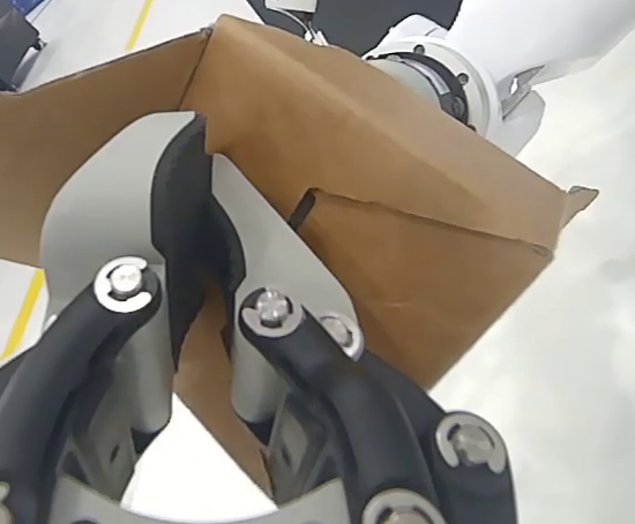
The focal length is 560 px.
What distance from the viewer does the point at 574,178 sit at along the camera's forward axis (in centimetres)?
50.4

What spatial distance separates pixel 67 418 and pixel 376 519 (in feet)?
0.134

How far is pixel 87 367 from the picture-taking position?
0.257 feet

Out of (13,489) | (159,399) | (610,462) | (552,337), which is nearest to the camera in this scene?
(13,489)

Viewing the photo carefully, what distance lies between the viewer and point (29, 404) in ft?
0.231

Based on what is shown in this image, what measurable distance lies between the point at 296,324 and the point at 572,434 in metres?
0.381

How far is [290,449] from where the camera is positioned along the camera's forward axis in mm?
92

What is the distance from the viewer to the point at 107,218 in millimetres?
96

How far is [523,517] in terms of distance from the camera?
40.9 centimetres

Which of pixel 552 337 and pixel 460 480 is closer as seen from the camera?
pixel 460 480

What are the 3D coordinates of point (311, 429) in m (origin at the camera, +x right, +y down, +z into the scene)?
(-0.001, 0.024, 0.085)

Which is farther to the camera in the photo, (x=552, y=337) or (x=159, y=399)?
(x=552, y=337)

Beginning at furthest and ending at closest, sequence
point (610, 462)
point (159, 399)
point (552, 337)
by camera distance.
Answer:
1. point (552, 337)
2. point (610, 462)
3. point (159, 399)

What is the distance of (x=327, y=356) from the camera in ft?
0.284

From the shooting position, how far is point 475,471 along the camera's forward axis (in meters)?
0.081

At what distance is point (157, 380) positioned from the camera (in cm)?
9.5

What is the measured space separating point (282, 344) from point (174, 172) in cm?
3.9

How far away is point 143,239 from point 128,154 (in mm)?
20

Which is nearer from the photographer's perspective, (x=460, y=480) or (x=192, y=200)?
(x=460, y=480)

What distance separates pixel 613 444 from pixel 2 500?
0.414 m

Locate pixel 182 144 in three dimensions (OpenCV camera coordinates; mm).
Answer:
(-26, -23, 107)

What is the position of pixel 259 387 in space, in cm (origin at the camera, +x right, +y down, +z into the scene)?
(-0.9, 2.0, 9.3)

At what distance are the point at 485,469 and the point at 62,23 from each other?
5223 millimetres
